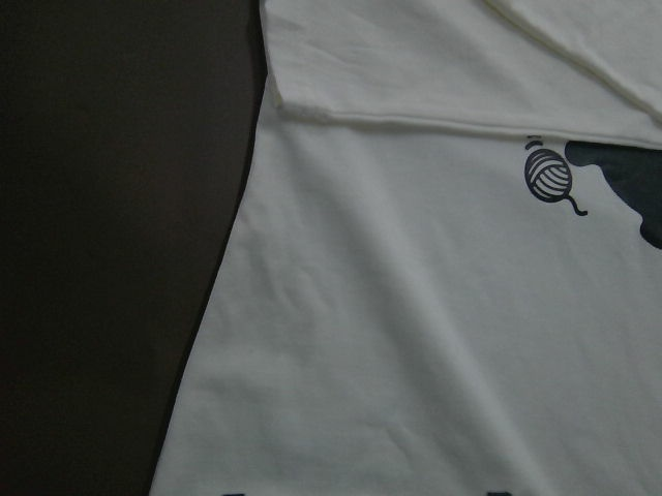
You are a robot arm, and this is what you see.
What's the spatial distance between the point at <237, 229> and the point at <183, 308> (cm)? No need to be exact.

Approximately 4 cm.

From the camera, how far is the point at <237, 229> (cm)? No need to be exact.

About 24 cm.

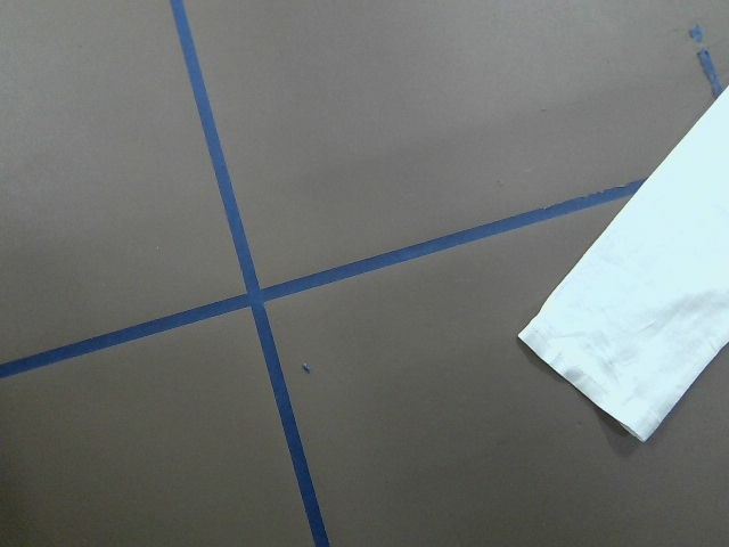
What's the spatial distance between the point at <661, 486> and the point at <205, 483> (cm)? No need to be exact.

Approximately 33 cm.

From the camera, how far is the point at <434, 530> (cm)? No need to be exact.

About 38 cm.

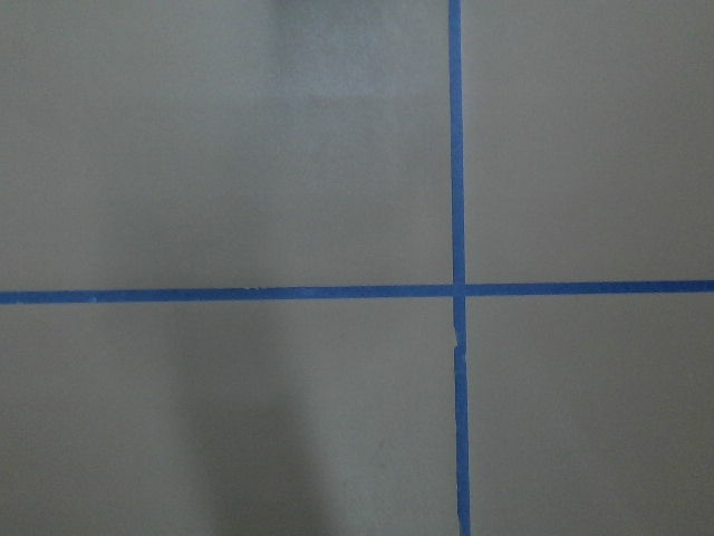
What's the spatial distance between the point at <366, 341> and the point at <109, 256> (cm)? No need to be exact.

Approximately 21 cm.

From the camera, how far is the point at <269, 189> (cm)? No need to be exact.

About 41 cm.

